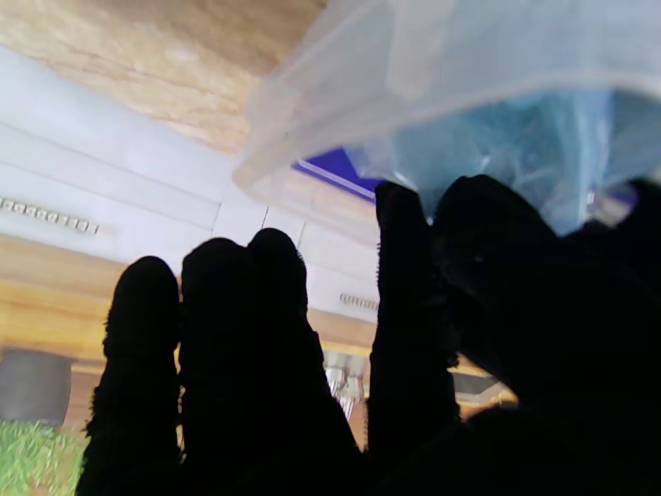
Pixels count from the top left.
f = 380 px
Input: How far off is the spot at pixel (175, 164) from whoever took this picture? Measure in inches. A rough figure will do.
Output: Roughly 13in.
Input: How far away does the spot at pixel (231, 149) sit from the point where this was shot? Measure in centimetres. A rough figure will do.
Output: Roughly 30cm.
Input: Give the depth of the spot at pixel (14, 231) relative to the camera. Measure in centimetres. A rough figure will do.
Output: Roughly 26cm.
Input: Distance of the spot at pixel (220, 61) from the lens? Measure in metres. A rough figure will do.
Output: Roughly 0.18m.
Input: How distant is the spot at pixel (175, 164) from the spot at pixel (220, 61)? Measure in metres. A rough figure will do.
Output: Roughly 0.16m.
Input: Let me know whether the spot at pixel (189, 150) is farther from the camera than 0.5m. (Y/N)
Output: N.
